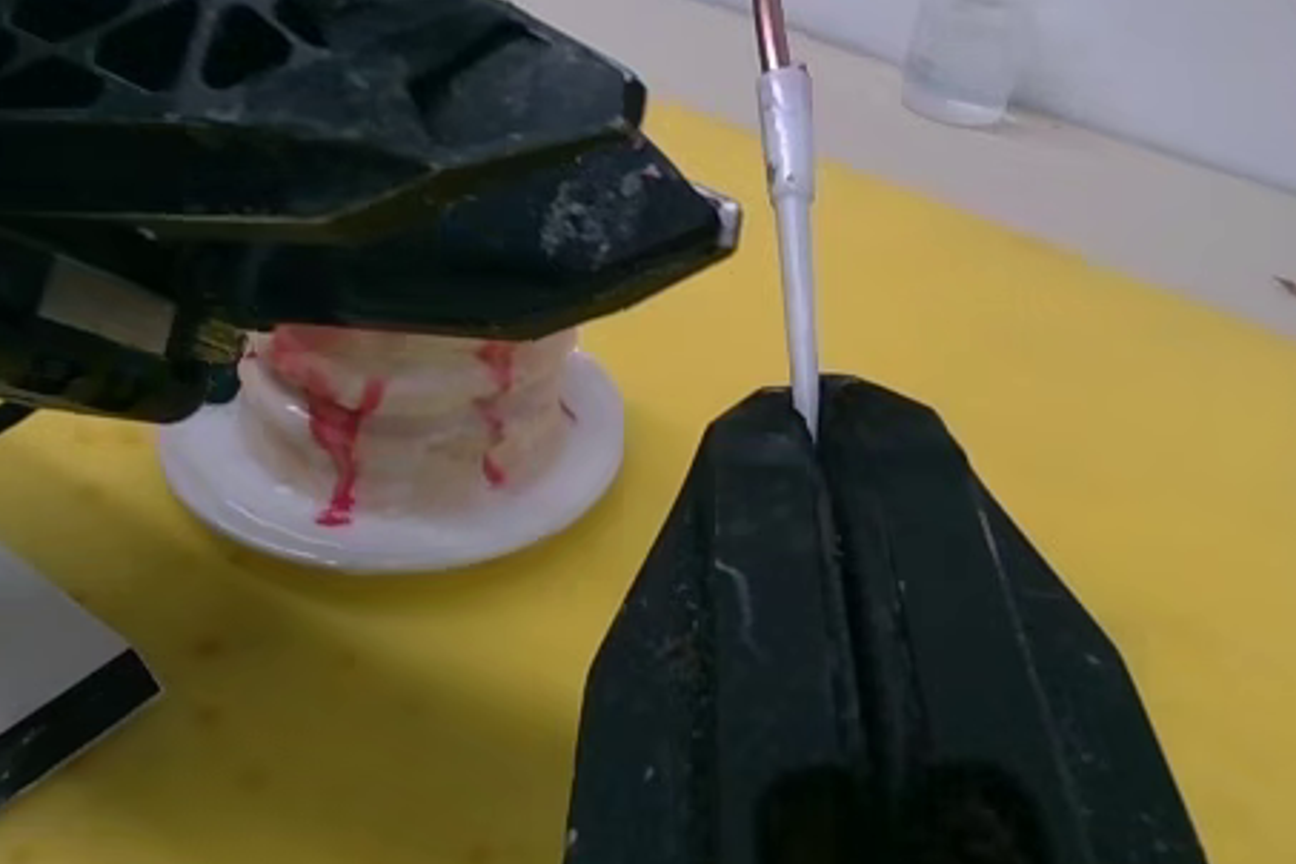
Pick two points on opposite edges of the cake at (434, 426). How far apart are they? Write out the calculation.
Real span ≈ 7.8 cm
Edges: (241, 426), (567, 426)
Span in pixels = 567 − 241 = 326 px
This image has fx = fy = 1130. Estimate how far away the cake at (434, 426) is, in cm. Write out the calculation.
Depth = focal length × real span ÷ span in pixels = 1130 × 7.8 ÷ 326 = 27.0 cm
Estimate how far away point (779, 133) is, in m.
0.104
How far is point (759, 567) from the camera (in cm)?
6.8
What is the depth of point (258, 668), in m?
0.236
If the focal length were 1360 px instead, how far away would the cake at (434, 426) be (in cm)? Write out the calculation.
Depth = focal length × real span ÷ span in pixels = 1360 × 7.8 ÷ 326 = 32.5 cm
